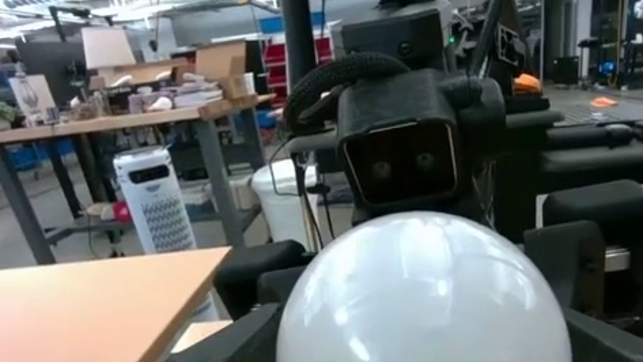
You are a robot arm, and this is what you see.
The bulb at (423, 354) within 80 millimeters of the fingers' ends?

Yes

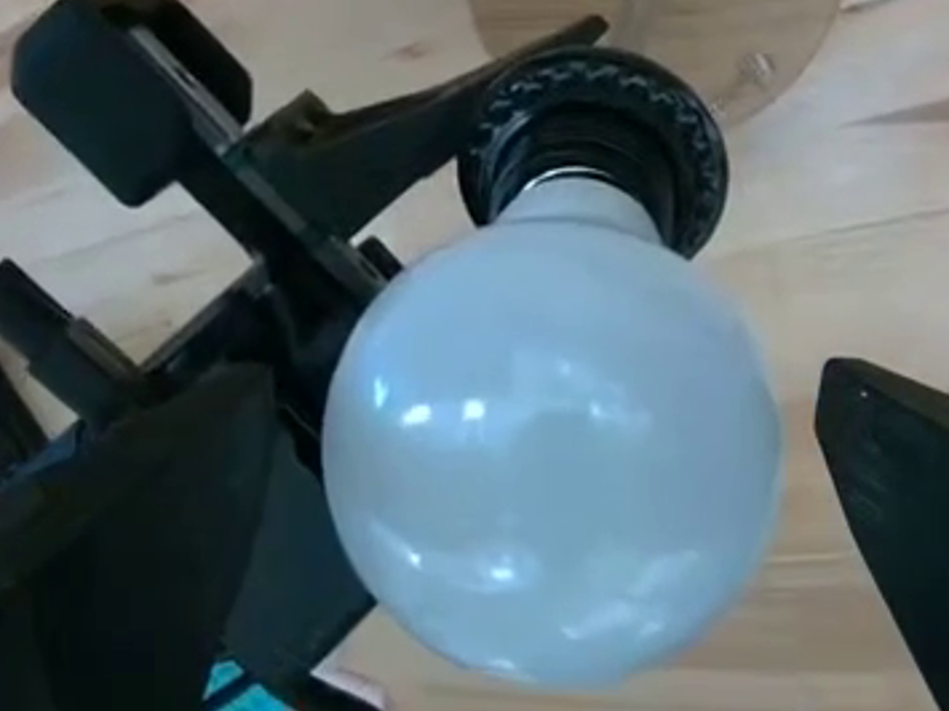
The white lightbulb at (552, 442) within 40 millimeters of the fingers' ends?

Yes

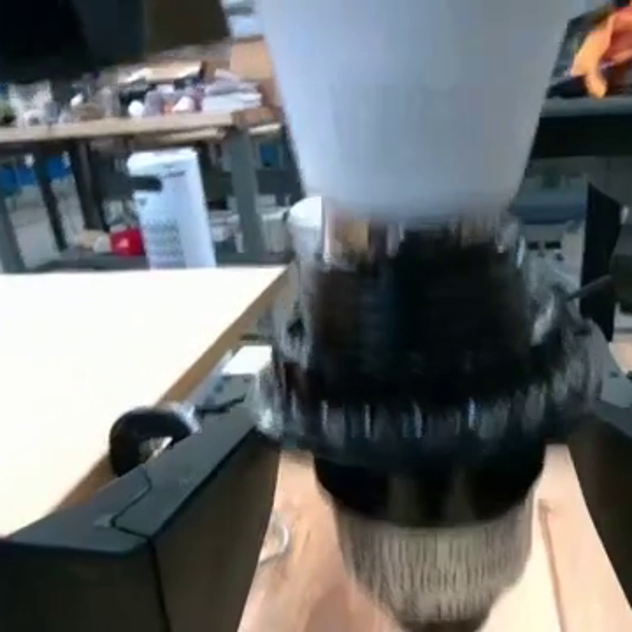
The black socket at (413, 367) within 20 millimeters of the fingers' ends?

No

